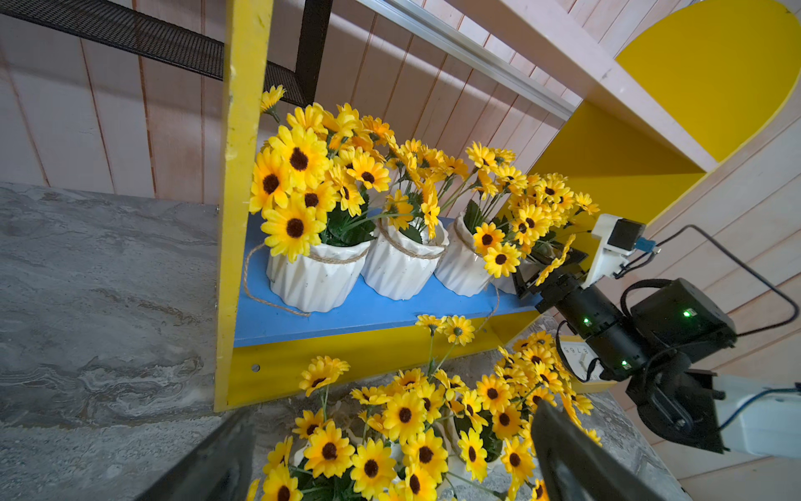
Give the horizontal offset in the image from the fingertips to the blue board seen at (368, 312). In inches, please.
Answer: It comes to 1.1 inches left.
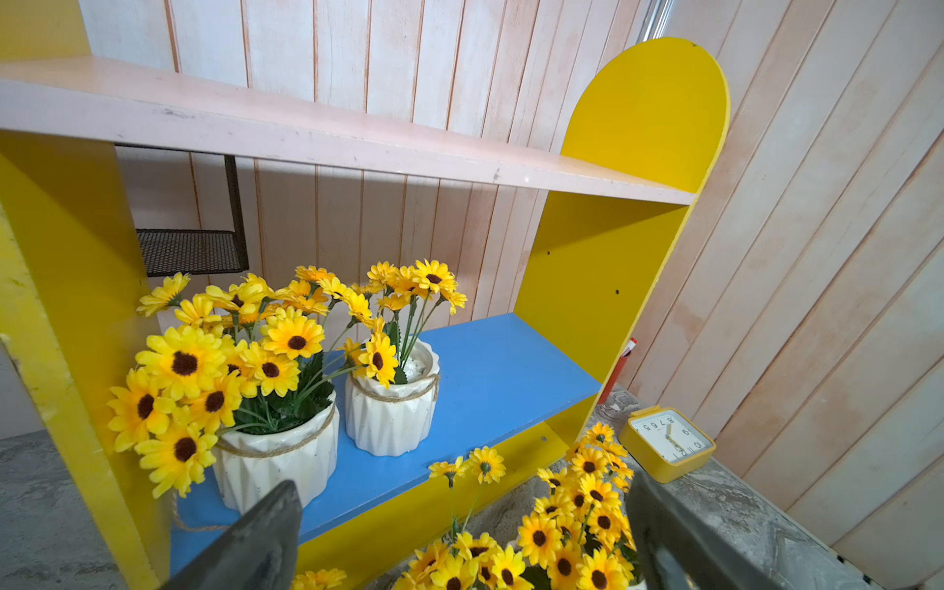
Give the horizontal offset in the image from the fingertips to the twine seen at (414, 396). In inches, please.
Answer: It comes to 1.7 inches left.
